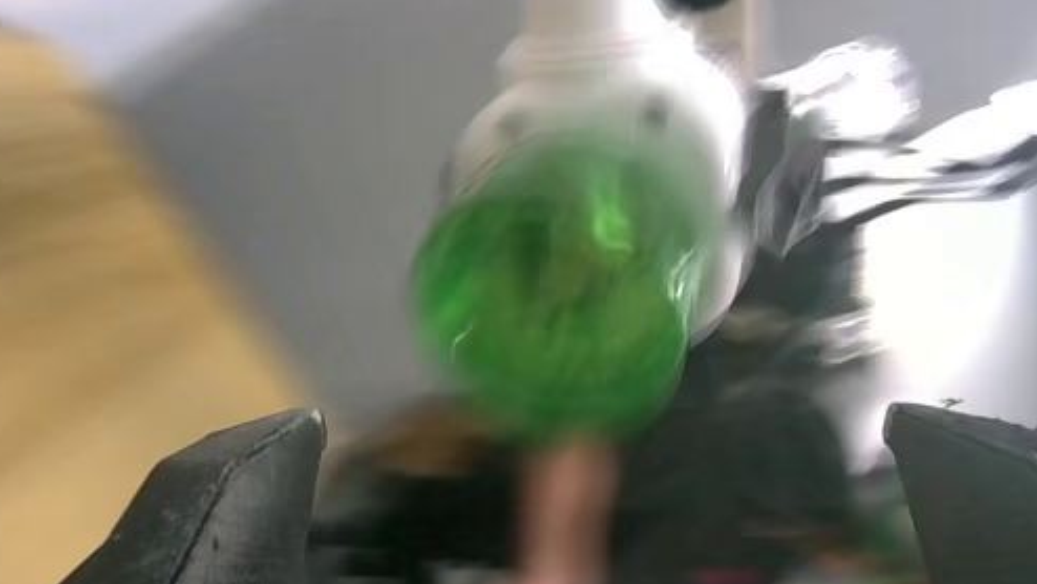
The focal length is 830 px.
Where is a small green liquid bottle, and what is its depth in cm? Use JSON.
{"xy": [574, 353], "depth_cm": 13.5}
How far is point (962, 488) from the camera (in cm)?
8.7
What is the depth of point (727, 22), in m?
0.234
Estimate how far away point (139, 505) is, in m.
0.071
